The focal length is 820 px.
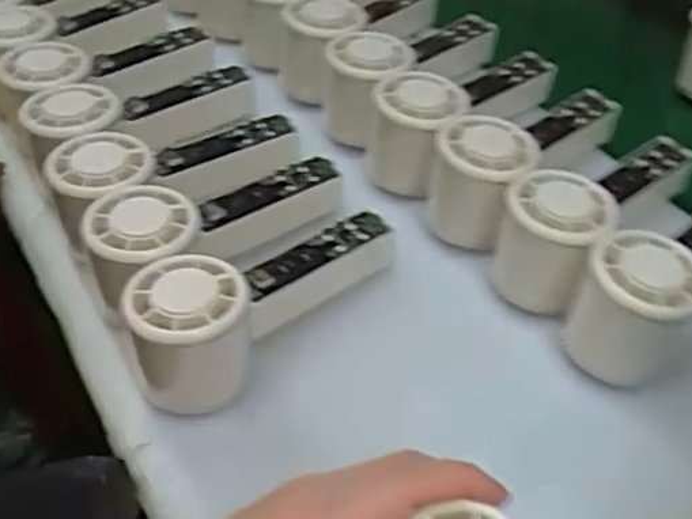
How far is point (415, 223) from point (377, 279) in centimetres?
4.7

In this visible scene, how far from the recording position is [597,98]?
53.3 cm

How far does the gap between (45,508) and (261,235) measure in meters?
0.200

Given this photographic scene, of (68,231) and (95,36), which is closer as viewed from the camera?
(68,231)

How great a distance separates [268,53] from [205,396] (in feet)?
0.907

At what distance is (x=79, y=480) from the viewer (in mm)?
304

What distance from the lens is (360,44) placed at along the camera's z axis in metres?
0.518

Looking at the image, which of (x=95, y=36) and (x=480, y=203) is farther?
(x=95, y=36)

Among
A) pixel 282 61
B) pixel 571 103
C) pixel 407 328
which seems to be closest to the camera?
pixel 407 328

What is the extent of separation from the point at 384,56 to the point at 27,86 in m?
0.220

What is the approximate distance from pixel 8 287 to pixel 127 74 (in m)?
0.625

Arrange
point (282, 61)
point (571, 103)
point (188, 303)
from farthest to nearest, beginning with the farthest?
1. point (282, 61)
2. point (571, 103)
3. point (188, 303)

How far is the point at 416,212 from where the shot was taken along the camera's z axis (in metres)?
0.490

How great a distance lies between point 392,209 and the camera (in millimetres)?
497

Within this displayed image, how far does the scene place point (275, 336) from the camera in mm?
423

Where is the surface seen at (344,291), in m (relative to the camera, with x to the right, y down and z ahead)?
(-0.001, 0.018, 0.449)

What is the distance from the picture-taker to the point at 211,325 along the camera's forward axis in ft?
1.207

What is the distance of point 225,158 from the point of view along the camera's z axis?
49.0cm

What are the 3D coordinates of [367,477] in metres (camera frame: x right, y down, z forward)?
(0.008, 0.081, 0.301)

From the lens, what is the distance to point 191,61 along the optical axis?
582 millimetres

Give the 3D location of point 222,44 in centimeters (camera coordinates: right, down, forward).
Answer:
(-9.3, -16.3, 62.3)

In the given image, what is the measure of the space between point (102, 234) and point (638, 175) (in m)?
0.295

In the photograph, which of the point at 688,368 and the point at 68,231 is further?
the point at 68,231
